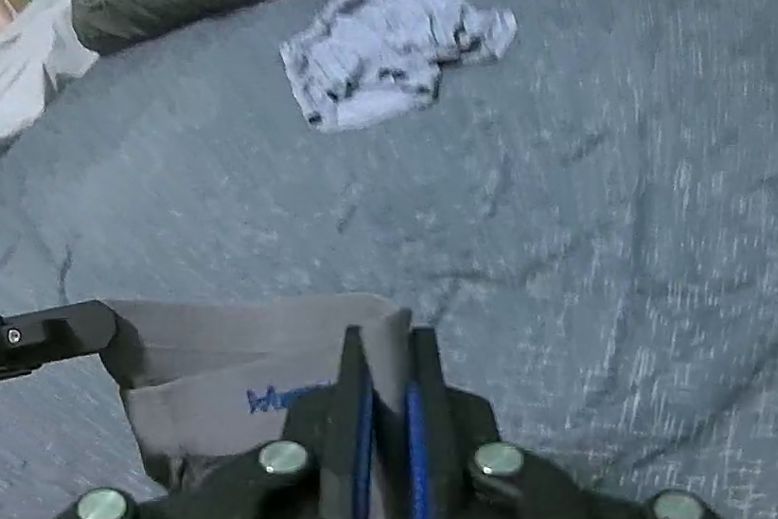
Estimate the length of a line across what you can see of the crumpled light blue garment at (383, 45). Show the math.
Physical size ≈ 23.9 cm
Edges: (288, 80), (492, 7)
Size in pixels = √((492 - 288)² + (80 - 7)²) = 217 px
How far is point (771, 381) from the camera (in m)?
0.227
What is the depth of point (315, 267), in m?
0.432
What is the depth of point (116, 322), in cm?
19.5
